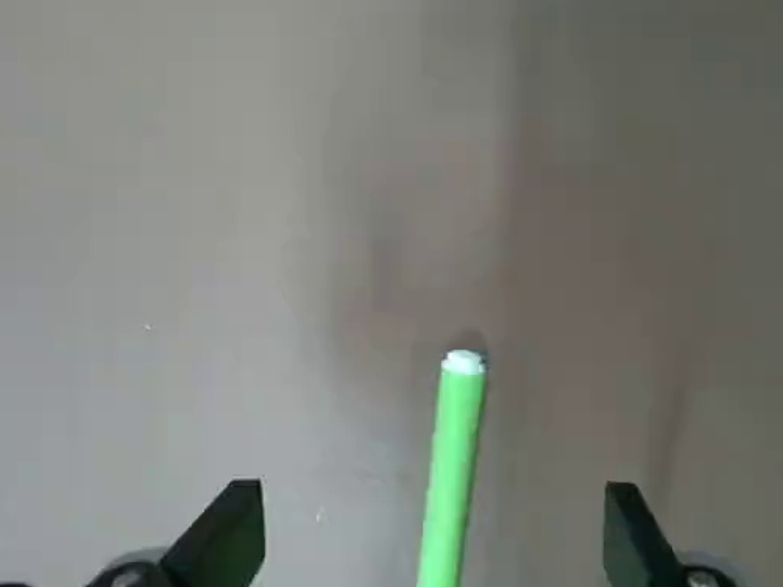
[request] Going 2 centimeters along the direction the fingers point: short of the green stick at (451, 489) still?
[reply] Yes
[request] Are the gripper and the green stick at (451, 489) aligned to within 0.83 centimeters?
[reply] No
